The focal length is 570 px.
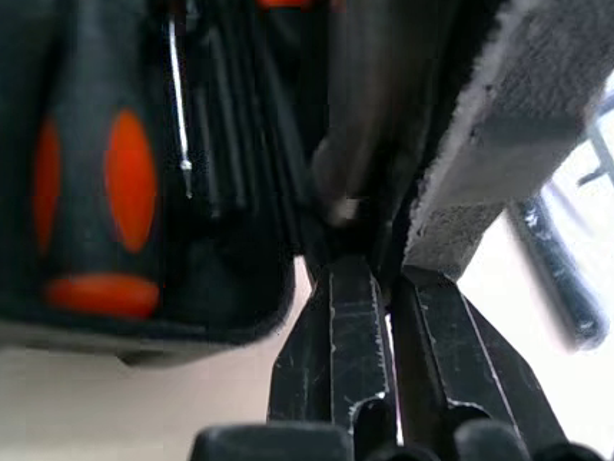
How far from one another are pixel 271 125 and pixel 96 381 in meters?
0.074

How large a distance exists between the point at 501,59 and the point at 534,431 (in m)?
0.048

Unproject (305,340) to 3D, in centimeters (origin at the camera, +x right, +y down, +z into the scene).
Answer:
(0.0, 1.5, 7.9)

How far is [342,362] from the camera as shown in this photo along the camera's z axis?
70mm

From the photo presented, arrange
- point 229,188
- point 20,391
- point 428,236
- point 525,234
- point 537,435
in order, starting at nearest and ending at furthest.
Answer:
point 537,435
point 428,236
point 20,391
point 229,188
point 525,234

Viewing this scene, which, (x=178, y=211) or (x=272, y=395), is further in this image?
(x=178, y=211)

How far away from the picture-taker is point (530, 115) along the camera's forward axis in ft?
0.259

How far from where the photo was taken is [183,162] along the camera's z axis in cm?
15.2

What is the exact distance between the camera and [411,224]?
3.51 inches

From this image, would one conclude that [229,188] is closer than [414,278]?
No

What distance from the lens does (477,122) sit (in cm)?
7.9

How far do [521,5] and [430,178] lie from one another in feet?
0.083

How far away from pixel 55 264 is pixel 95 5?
0.071 metres

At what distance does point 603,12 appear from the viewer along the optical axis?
0.073m

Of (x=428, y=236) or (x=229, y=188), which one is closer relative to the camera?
(x=428, y=236)

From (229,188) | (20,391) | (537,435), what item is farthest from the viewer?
(229,188)

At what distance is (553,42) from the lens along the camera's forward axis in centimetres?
7.5

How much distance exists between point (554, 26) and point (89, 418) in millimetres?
117

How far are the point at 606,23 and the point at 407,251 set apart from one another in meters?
0.044

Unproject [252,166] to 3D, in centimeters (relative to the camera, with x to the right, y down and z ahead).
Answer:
(-1.4, -1.6, 14.8)

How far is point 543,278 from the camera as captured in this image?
38.8 cm

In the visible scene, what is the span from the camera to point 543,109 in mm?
79

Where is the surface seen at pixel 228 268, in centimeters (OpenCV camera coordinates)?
(-2.0, 1.0, 14.6)
